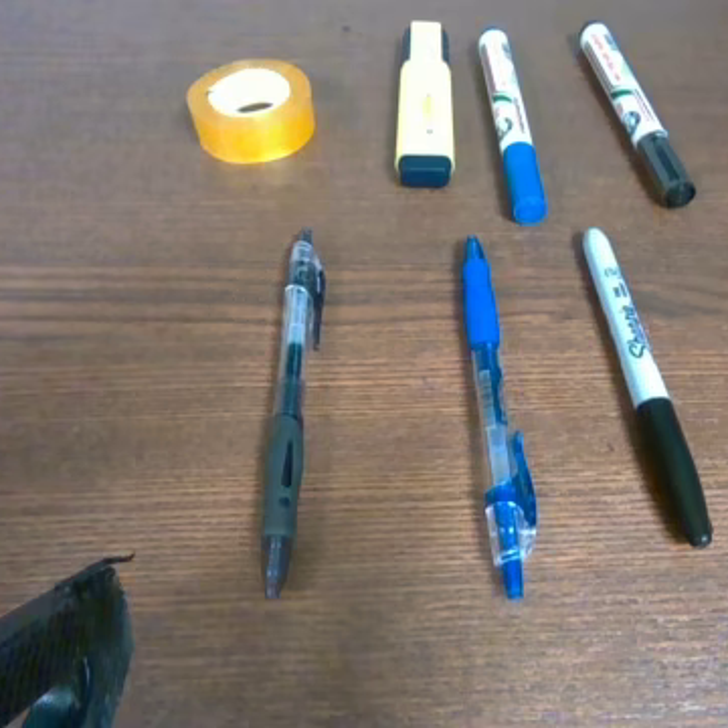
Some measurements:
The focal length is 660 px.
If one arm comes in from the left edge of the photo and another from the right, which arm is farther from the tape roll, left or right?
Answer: Right
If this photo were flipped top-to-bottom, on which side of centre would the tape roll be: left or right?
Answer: Left
